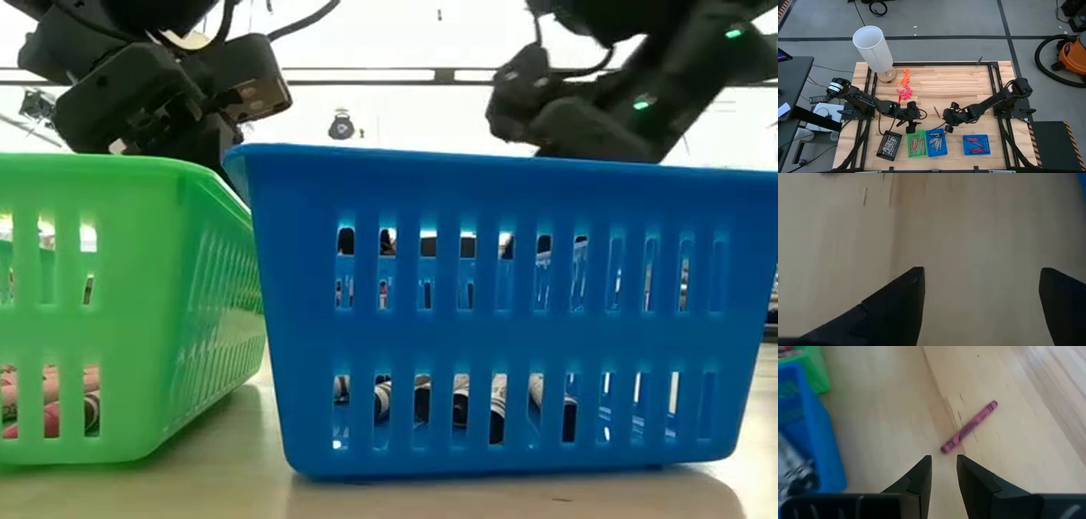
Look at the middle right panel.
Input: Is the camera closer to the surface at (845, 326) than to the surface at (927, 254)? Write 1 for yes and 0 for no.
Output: 1
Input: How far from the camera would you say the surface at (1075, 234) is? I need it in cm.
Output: 17.4
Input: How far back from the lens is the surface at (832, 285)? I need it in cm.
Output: 17.5
